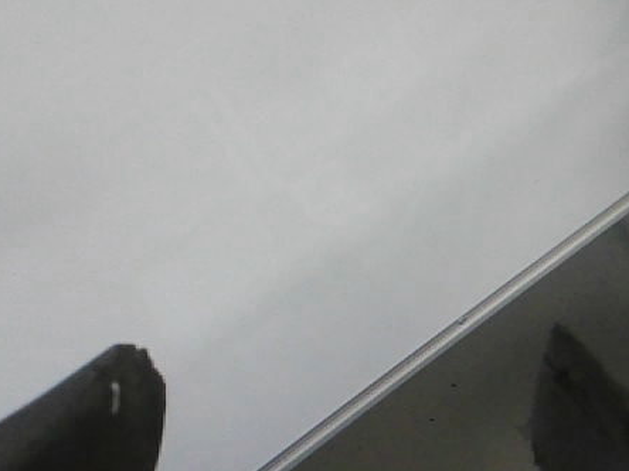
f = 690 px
viewer distance to the spot at pixel (55, 345) ... 35 centimetres
the spot at pixel (414, 429) distance from viewpoint ... 111 centimetres
the spot at pixel (339, 24) camera range ... 35 centimetres
additional distance the spot at pixel (478, 359) beyond the spot at pixel (189, 152) ... 81 centimetres
viewer distance to the spot at pixel (33, 337) ... 34 centimetres
the spot at pixel (414, 37) depth value ... 37 centimetres
